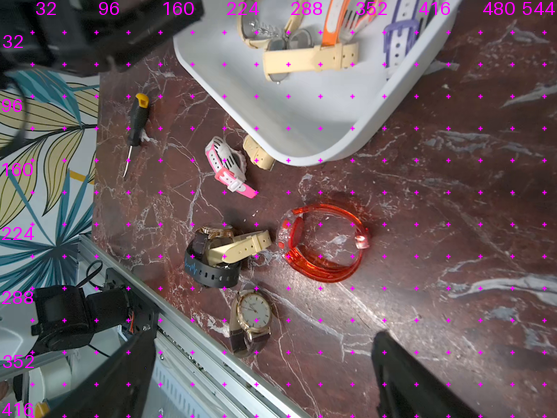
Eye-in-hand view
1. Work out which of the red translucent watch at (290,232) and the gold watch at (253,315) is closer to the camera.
the red translucent watch
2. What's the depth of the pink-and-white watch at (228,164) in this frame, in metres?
0.258m
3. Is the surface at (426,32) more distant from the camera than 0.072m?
yes
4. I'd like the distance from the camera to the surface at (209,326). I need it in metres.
0.327m
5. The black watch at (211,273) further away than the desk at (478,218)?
yes
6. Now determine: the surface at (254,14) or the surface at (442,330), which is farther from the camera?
the surface at (254,14)
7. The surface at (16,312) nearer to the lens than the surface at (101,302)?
yes
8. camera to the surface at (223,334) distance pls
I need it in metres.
0.311m
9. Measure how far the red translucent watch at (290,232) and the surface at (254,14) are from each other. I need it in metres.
0.220m
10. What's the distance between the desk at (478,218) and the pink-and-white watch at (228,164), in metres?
0.213m
